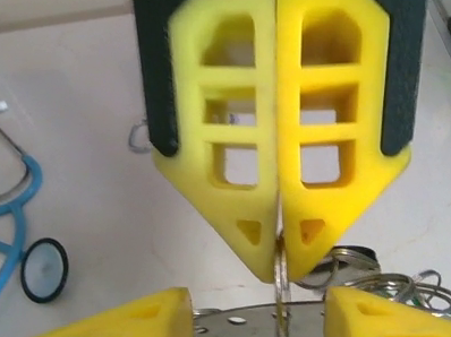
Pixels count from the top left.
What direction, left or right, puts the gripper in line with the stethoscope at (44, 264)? Left, that's it.
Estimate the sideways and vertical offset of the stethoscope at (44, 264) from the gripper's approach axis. Go 157 mm left and 151 mm down.
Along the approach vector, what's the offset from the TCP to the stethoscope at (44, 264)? About 189 mm.
